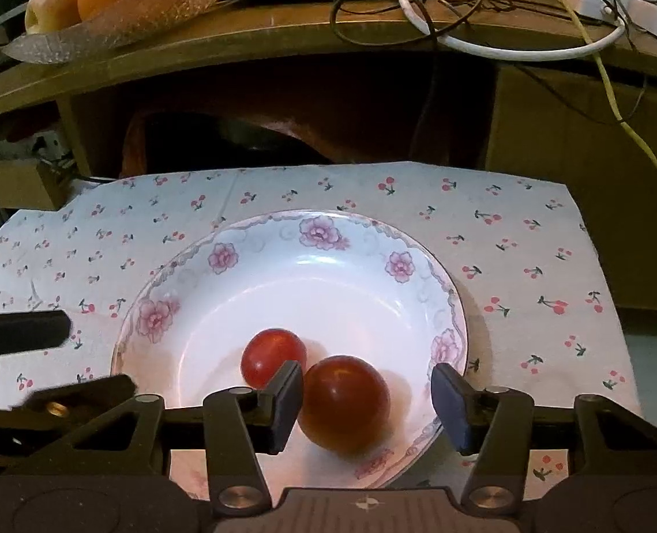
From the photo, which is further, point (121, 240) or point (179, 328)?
point (121, 240)

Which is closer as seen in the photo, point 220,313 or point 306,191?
point 220,313

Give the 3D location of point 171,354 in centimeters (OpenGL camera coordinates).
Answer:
(-9.0, -4.9, -22.8)

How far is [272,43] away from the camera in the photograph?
278mm

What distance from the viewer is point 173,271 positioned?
246 mm

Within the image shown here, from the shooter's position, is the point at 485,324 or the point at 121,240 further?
the point at 121,240

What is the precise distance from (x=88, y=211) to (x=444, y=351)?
34.9cm

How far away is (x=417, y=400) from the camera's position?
0.18m

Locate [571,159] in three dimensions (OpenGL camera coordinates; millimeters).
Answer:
(192, 87, -294)

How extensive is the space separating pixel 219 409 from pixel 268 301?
0.538 feet

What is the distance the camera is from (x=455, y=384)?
10.7 cm

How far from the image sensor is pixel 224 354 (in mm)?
231

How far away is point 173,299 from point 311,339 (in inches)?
3.42

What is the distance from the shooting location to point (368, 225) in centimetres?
24.8

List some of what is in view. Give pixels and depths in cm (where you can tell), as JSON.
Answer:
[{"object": "glass dish", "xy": [124, 20]}, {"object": "small tomato", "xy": [272, 356]}, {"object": "wooden shelf", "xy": [308, 34], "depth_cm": 27.1}, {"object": "cherry-print cloth", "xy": [511, 231], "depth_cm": 27.5}, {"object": "white flowered plate", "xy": [308, 231], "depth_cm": 26.3}]

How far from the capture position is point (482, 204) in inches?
11.61

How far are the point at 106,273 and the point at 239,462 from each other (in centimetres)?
28.4

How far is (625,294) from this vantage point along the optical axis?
0.37 metres
